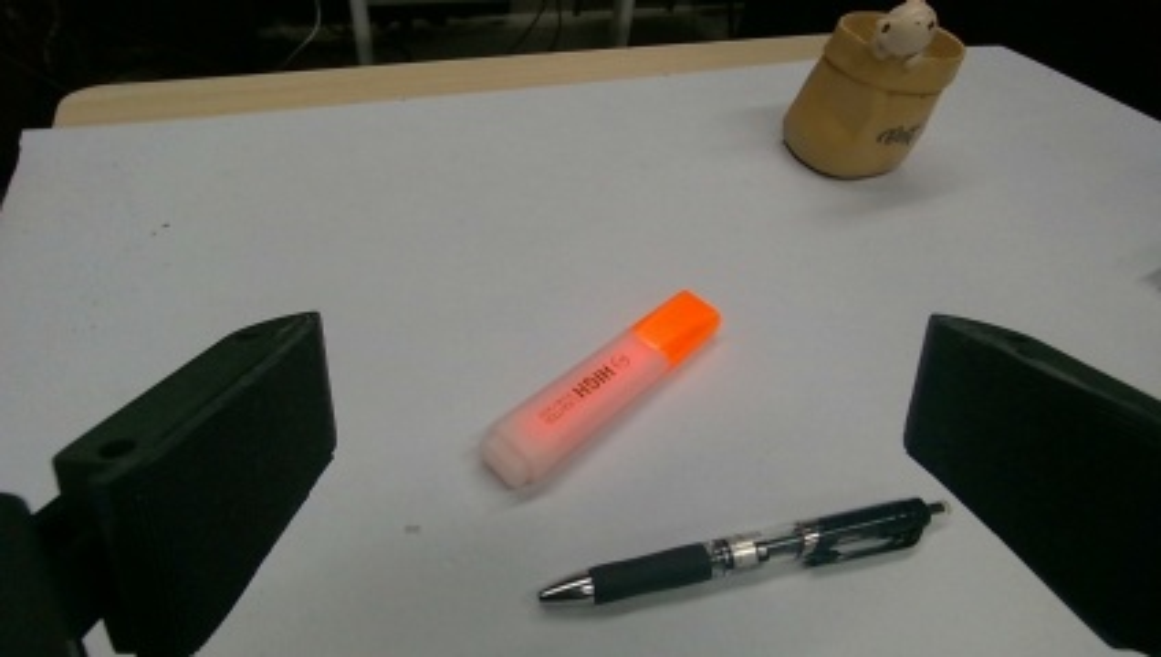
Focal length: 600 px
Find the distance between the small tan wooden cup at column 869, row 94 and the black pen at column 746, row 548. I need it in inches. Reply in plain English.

The distance is about 11.0in.

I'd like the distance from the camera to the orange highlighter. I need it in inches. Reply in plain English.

About 8.7in.

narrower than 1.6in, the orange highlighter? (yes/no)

yes

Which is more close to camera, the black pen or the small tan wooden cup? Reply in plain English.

The black pen.

